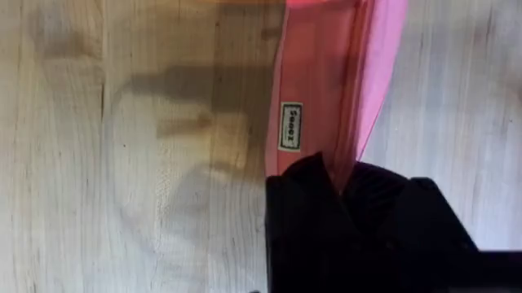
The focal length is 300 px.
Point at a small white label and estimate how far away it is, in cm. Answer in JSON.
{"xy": [290, 108], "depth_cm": 20.8}
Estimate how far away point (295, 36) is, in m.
0.204
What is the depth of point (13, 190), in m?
0.251
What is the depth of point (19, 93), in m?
0.247
